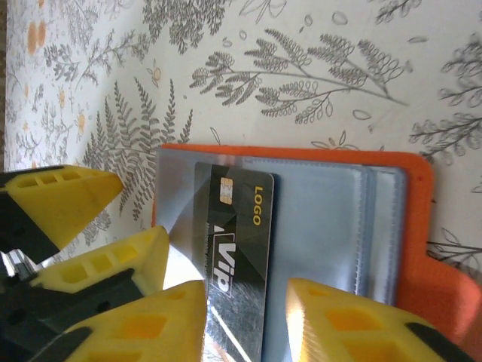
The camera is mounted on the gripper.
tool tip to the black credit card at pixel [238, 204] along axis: 4.2cm
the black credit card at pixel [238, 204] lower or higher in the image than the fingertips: higher
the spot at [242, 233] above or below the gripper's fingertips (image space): above
